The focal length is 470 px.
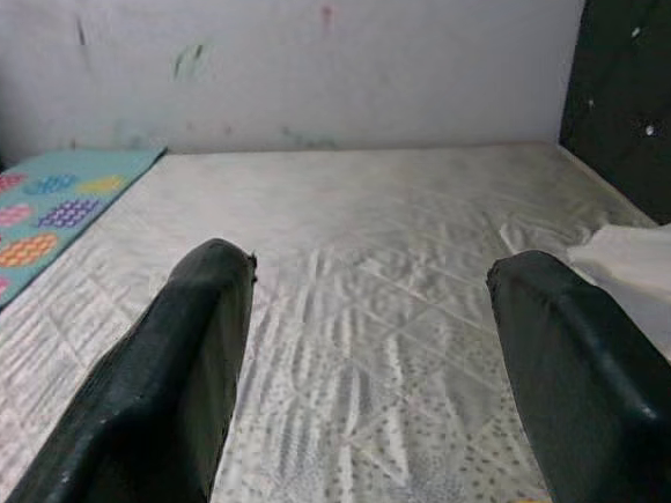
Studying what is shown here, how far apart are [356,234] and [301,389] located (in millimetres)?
424

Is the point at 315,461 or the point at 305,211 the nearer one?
the point at 315,461

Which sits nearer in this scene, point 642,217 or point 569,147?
point 642,217

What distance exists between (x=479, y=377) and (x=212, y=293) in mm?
630

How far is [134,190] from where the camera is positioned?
4.102ft

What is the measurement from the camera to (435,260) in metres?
0.892

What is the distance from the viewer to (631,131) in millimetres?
1035

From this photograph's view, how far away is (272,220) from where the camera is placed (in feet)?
3.495

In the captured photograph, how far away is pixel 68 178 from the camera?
1327mm

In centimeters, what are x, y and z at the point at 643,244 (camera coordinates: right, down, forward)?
(44.2, -1.0, 68.0)

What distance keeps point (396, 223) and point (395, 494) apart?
0.608m

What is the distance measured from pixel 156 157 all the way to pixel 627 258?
4.132ft

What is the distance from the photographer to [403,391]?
629 mm

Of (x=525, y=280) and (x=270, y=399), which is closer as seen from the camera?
(x=525, y=280)

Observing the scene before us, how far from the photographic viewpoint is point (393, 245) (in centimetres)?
94.8

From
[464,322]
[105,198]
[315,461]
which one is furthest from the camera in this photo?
[105,198]

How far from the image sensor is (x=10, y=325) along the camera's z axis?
791mm

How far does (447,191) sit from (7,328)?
93.3 centimetres

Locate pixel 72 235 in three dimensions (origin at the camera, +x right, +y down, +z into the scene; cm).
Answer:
(-58.2, -3.6, 104.1)

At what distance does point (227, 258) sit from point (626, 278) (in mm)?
669

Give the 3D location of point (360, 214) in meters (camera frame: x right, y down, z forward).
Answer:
(0.055, -0.083, 1.068)

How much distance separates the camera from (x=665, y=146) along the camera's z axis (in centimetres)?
92.9

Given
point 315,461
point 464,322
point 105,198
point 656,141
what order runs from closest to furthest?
1. point 315,461
2. point 464,322
3. point 656,141
4. point 105,198
